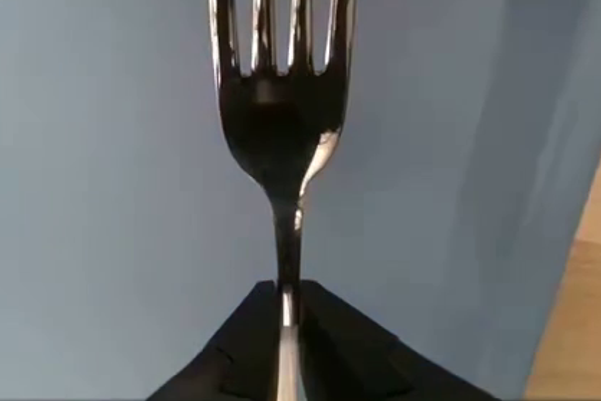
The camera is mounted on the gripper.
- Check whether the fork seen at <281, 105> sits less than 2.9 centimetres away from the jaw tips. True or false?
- False.
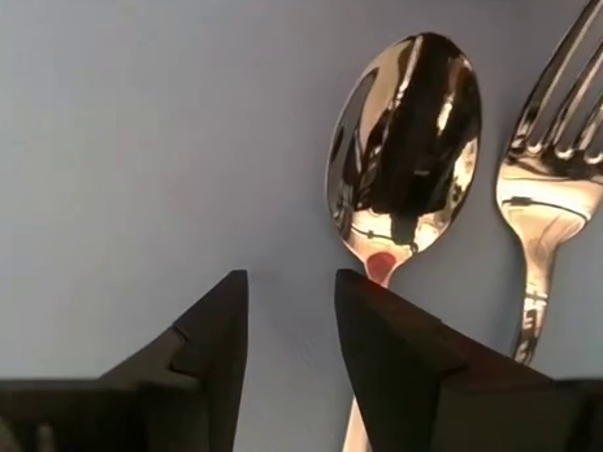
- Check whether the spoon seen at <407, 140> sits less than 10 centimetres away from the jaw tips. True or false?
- True.
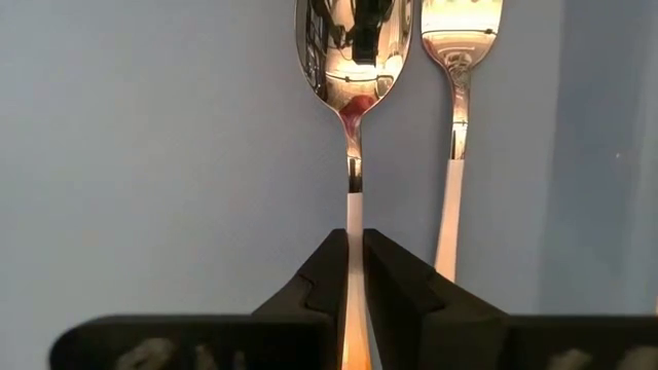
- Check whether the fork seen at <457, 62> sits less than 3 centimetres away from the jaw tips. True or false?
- False.
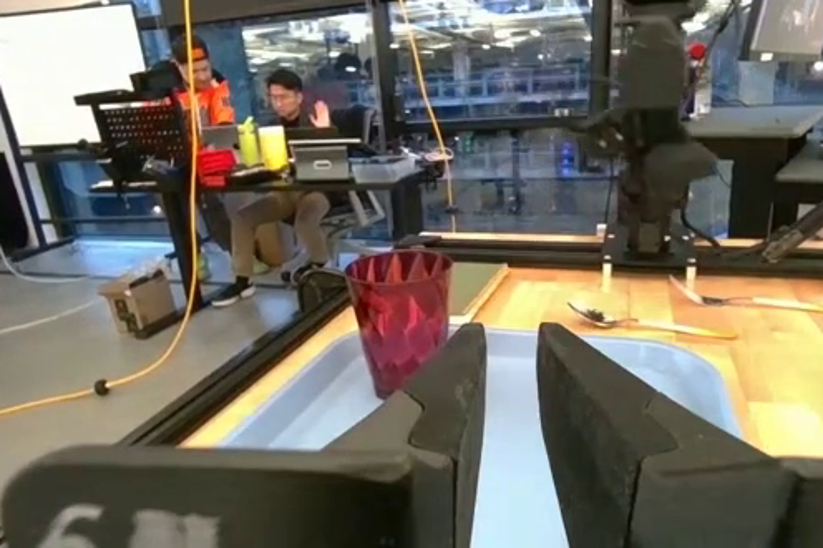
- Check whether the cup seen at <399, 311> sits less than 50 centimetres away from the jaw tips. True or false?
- True.
